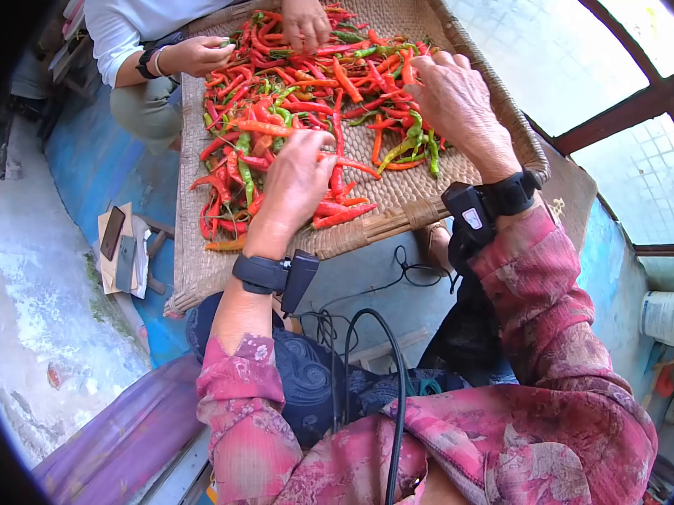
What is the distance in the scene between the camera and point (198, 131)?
41.1cm

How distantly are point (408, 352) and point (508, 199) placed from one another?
0.600 meters

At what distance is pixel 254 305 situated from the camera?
24.8 centimetres

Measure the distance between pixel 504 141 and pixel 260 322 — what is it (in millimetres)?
305

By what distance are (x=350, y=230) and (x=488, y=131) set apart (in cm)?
19.2

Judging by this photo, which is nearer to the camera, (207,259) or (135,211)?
(207,259)

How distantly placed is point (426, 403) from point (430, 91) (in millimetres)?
347

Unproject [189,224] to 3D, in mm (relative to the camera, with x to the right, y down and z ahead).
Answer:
(-260, -49, 402)

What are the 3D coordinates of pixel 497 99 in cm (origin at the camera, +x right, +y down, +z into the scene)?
(25.1, -25.2, 30.4)

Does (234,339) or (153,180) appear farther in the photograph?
(153,180)

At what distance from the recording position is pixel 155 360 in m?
0.575

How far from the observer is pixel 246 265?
24.3 cm

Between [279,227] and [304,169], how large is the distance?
0.069m

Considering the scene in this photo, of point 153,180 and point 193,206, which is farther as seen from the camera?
point 153,180

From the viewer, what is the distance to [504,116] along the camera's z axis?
304mm

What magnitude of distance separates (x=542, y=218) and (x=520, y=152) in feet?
0.615

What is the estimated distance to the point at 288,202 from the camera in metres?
0.251

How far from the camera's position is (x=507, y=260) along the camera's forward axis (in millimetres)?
227

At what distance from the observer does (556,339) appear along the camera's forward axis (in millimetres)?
167

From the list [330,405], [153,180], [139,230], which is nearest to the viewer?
[330,405]

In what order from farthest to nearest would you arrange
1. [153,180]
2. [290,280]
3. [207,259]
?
[153,180] → [207,259] → [290,280]

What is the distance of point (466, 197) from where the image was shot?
221 mm

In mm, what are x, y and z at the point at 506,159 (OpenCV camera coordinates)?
(156, -89, 192)
